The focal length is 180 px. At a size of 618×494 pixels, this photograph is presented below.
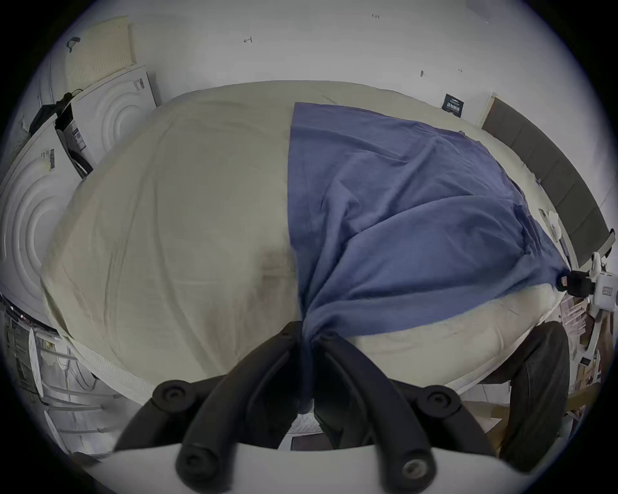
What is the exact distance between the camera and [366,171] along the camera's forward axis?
215 mm

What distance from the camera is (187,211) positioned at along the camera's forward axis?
6.77 inches

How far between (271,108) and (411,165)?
0.33 meters

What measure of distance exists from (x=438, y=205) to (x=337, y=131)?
193mm

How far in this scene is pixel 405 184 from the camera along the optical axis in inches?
8.22

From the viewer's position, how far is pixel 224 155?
22.5 centimetres

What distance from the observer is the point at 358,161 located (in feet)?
0.72

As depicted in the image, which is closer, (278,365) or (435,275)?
(278,365)

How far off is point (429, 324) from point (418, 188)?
0.573 feet

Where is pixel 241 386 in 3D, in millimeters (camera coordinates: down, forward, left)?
(51, 51, 25)

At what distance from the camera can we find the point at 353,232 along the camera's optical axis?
0.17m

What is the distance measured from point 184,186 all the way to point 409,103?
0.87 metres

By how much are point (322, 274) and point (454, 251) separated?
160 mm

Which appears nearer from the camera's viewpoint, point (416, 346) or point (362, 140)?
point (416, 346)

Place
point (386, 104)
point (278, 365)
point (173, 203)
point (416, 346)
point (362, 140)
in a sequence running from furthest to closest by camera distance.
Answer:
point (386, 104) → point (362, 140) → point (173, 203) → point (416, 346) → point (278, 365)

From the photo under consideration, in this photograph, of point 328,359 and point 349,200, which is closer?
point 328,359

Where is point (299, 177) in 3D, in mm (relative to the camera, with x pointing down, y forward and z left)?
(-84, 207, 12)

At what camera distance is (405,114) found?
397 millimetres

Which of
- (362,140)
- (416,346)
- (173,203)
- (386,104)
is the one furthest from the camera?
(386,104)

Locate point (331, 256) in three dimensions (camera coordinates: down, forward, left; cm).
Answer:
(0.8, 16.2, -2.0)

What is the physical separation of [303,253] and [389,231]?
0.09 m

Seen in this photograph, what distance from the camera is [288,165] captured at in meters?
0.21

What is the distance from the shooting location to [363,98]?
1.472 feet
